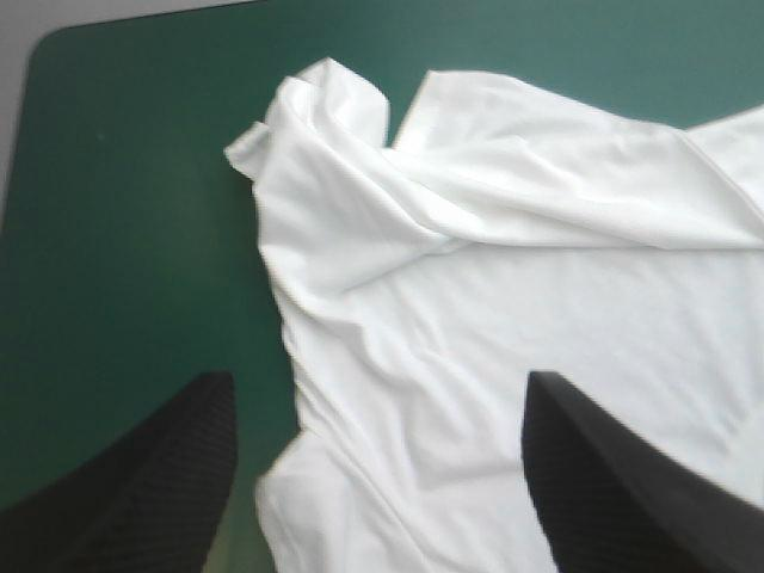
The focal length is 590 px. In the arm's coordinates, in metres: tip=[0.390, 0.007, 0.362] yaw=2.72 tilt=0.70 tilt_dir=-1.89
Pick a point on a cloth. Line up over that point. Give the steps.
Cloth: pixel (531, 229)
Spot straight below the gripper: (419, 445)
Error right in the picture ≈ 0.087 m
Error up in the picture ≈ 0.144 m
Picture right, in the arm's axes = (cos(yaw), sin(yaw)) = (cos(2.72), sin(2.72)) = (-0.912, 0.409)
Picture up, in the arm's axes = (-sin(yaw), cos(yaw)) = (-0.409, -0.912)
Move = error right * picture right + error up * picture up = 0.087 * (-0.912, 0.409) + 0.144 * (-0.409, -0.912) = (-0.138, -0.096) m
New position = tip + move = (0.390, 0.007) + (-0.138, -0.096) = (0.252, -0.089) m
Distance to move = sqrt((-0.138)^2 + (-0.096)^2) = 0.168 m
Already lined up (within 0.02 m)? 0.168 >= 0.02, so no
